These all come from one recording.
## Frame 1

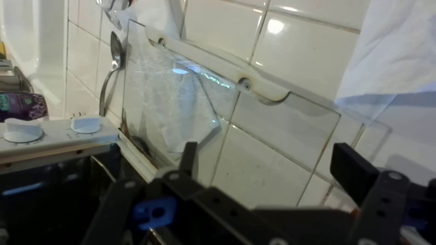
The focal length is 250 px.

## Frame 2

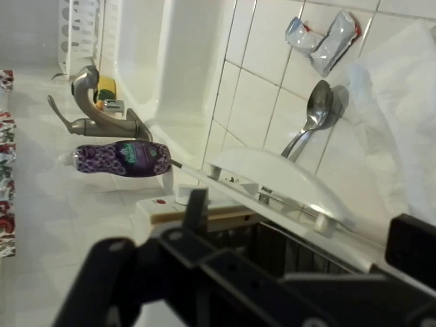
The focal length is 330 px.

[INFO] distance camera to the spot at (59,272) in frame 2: 56 centimeters
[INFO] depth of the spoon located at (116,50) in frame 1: 39 centimeters
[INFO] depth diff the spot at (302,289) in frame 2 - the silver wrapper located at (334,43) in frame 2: -28 centimeters
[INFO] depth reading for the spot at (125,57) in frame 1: 40 centimeters
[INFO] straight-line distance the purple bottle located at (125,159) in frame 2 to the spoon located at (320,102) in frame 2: 52 centimeters
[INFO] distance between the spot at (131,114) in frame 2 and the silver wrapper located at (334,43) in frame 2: 84 centimeters
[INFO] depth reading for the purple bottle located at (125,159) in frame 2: 78 centimeters
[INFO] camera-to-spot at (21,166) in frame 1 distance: 30 centimeters
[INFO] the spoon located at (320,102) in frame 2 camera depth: 38 centimeters
